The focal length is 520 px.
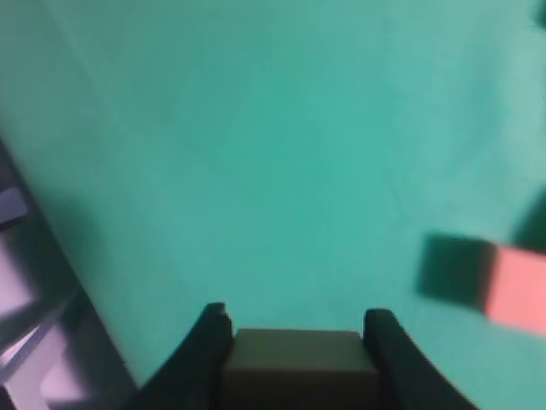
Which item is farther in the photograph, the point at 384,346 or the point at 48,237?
the point at 48,237

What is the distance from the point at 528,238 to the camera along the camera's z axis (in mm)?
231

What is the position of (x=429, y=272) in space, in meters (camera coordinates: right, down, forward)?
(0.073, 0.032, 0.241)

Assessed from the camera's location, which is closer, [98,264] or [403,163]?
[403,163]

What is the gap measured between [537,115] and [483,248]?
65 mm

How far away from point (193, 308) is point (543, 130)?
0.186 meters

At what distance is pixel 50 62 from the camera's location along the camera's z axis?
10.81 inches

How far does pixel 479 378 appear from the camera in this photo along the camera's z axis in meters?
0.239

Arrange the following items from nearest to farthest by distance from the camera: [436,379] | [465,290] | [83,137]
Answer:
[436,379], [465,290], [83,137]

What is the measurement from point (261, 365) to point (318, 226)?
0.161 meters

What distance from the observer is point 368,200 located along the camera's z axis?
0.806ft

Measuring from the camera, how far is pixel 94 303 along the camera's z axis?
0.276m

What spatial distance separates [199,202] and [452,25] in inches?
5.79

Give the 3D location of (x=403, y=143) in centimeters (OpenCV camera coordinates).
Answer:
(6.2, -2.9, 24.0)

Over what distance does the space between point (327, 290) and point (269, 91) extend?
101 mm

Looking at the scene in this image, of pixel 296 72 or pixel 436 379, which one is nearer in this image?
pixel 436 379

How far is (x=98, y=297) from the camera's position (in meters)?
0.275

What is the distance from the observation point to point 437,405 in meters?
0.079

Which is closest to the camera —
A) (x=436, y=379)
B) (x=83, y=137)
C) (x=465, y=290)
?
(x=436, y=379)

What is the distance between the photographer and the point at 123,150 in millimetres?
269

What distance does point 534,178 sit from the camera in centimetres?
22.9

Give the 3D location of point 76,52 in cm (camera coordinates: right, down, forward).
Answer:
(-10.0, -7.8, 27.1)

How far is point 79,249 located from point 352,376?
21.7cm
